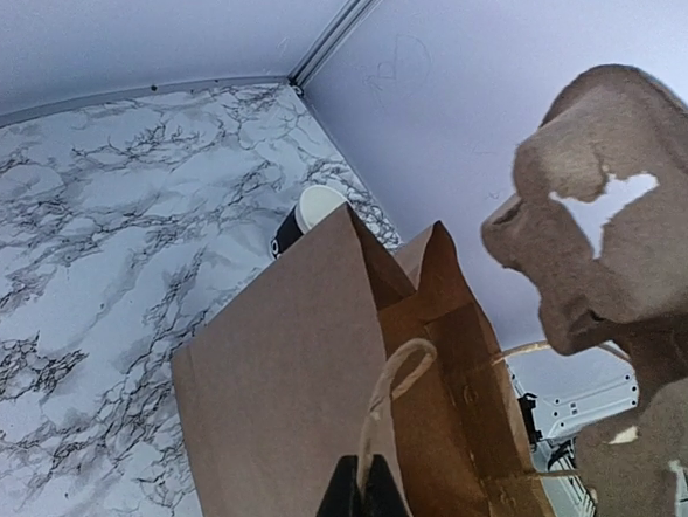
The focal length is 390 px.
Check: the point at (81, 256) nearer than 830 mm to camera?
Yep
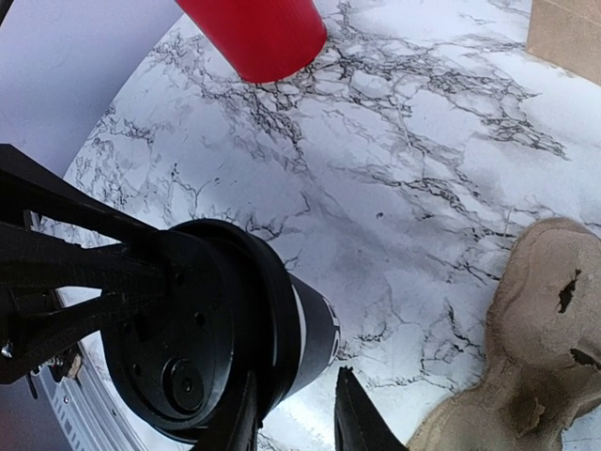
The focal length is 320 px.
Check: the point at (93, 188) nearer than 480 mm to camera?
Yep
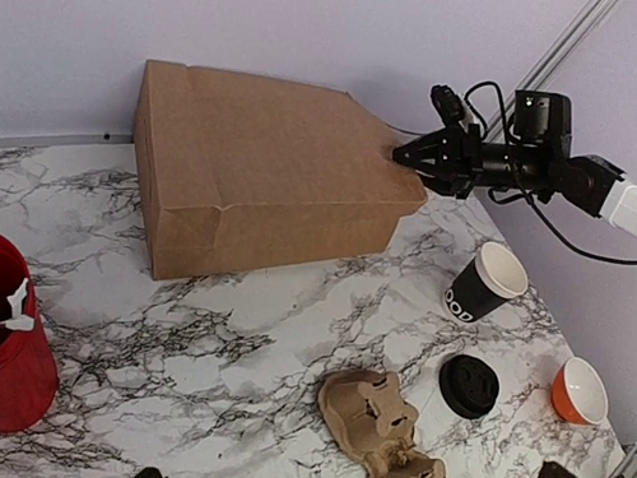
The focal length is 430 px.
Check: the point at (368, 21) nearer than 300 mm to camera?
Nope
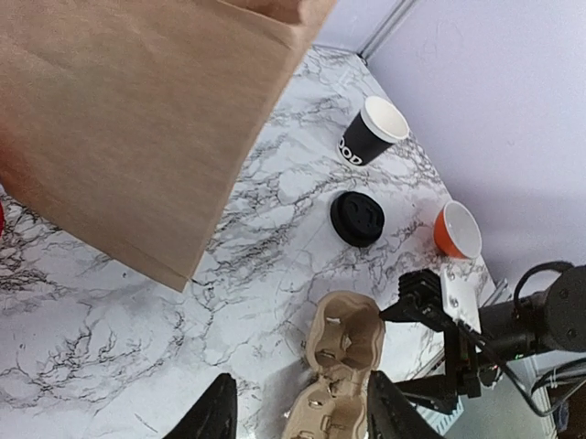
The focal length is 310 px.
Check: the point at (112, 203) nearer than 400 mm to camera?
Yep
